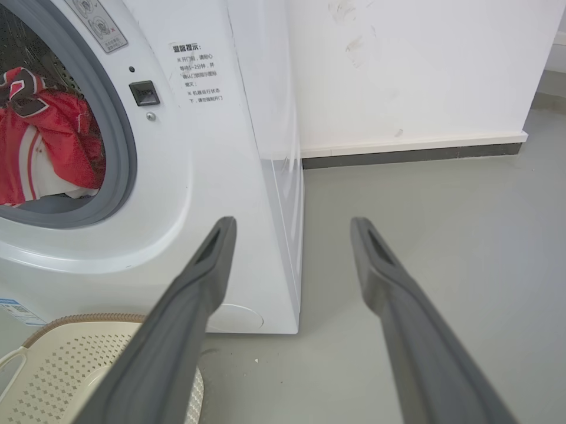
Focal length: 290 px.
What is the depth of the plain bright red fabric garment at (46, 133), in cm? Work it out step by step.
True span ≈ 14.0 cm
Edges: (46, 79), (46, 195)
Span in pixels = 195 - 79 = 116 px
Distance from the camera = focal length × true span / span in pixels = 290 × 14.0 / 116 = 35.0 cm
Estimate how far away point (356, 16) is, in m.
0.711
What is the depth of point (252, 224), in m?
0.355
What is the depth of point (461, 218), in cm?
74.7
